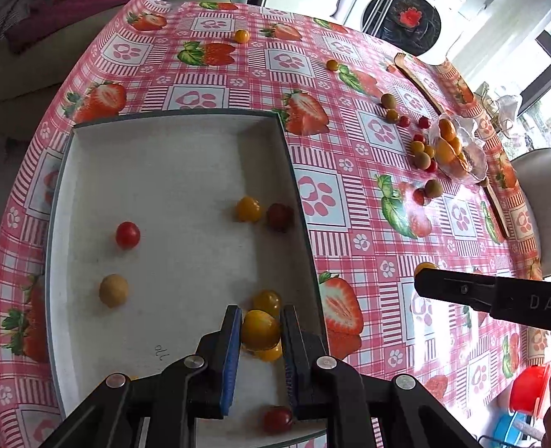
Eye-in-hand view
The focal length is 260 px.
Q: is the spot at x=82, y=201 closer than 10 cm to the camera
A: No.
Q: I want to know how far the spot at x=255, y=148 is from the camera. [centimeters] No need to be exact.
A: Estimated at 26 cm.
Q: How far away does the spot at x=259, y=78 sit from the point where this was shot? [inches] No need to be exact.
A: It's roughly 12 in from the lens.
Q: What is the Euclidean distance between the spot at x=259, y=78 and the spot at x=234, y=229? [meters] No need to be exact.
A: Around 0.23 m.
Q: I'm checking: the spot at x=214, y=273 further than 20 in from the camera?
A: No.
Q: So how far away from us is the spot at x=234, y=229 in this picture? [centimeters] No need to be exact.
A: It's about 22 cm away.
